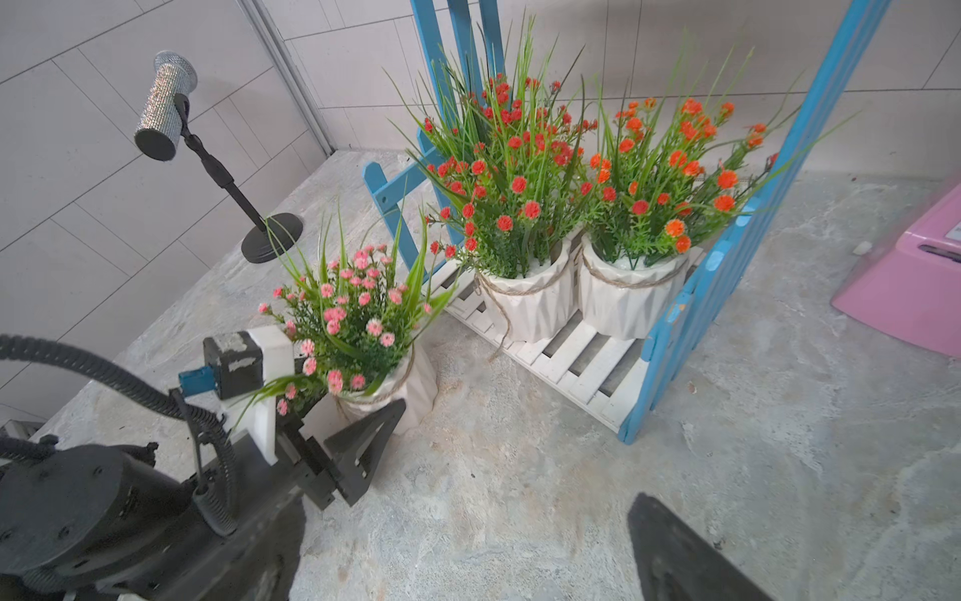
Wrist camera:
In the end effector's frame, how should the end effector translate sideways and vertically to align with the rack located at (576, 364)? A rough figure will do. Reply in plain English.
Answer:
Move 0.10 metres to the right and 0.10 metres down.
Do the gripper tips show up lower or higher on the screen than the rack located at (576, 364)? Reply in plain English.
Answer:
In the photo, the gripper tips appear lower than the rack located at (576, 364).
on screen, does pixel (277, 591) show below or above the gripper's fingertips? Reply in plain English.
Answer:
In the picture, pixel (277, 591) is below the gripper's fingertips.
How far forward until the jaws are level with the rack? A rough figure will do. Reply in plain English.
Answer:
That'd be 0.21 metres.
